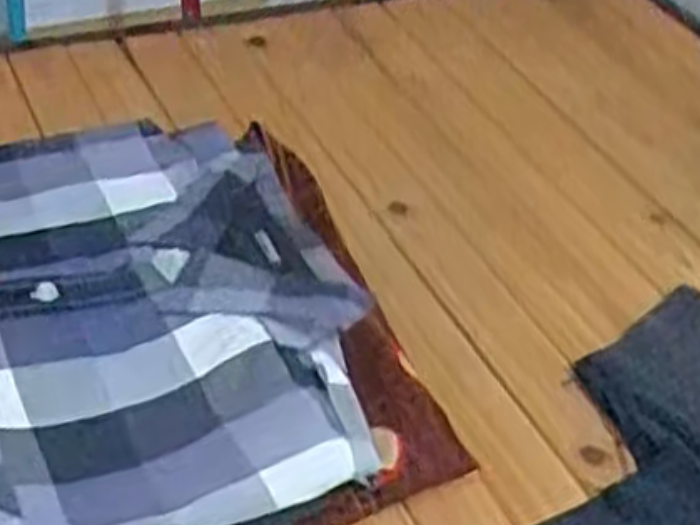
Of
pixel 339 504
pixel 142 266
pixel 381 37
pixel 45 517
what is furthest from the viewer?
pixel 381 37

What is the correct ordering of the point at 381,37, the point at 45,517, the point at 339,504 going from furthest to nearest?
the point at 381,37 → the point at 339,504 → the point at 45,517

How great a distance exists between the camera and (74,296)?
2.089 feet

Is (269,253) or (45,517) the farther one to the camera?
(269,253)

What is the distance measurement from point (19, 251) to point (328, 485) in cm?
24.5

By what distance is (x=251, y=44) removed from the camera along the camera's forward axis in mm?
1038

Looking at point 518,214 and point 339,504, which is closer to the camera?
point 339,504

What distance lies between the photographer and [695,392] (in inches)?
27.59

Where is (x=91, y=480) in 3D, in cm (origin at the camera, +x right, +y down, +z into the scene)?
(-12.4, 10.5, 54.3)

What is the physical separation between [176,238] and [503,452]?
23.4cm

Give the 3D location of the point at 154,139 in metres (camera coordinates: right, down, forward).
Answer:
(-0.135, -0.085, 0.775)

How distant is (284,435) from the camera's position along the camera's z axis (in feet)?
1.84

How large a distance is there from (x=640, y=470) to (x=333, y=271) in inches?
8.11

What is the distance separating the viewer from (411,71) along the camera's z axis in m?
1.04

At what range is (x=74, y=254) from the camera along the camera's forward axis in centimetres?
66.7

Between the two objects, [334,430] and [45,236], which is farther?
[45,236]

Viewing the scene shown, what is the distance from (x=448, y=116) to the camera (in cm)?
106.9

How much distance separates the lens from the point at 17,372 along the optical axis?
583mm

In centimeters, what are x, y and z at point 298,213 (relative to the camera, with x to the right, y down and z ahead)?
(-3.3, -3.2, 72.6)

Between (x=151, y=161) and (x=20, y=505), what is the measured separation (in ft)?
0.97

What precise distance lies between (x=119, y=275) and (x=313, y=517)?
0.18 m

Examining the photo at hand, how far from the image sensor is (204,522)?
52.8cm

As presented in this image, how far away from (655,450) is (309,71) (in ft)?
1.76
